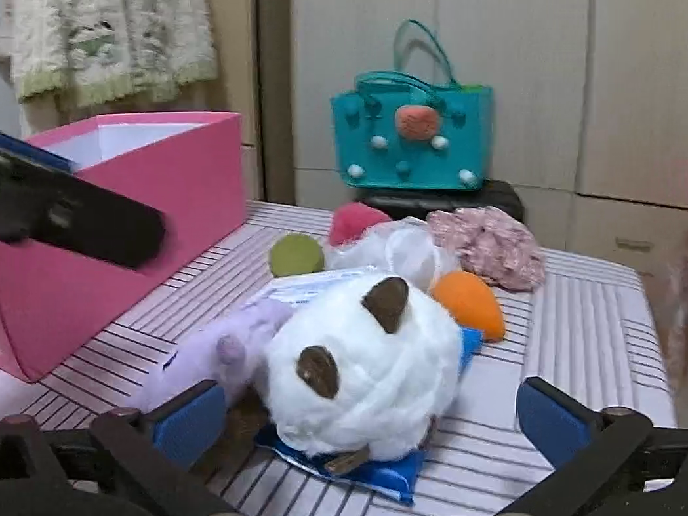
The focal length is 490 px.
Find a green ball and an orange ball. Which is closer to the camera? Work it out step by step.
Green ball: pixel (295, 254), depth: about 33.5 cm
Orange ball: pixel (462, 292), depth: about 29.2 cm
Comparison: 29.2 < 33.5
Closer: orange ball
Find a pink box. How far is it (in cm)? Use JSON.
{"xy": [25, 304], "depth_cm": 23.6}
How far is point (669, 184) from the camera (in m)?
1.01
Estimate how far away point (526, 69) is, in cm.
98.7
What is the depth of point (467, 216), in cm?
38.4
